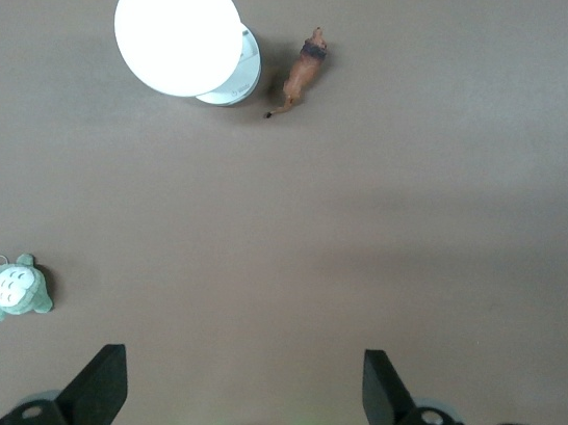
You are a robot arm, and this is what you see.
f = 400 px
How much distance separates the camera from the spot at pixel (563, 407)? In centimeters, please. 70.3 cm
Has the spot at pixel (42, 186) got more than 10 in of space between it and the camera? yes
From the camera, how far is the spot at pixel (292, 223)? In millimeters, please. 634 mm
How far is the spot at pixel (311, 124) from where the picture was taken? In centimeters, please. 60.8 cm
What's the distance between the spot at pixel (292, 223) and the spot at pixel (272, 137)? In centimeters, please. 13.7 cm
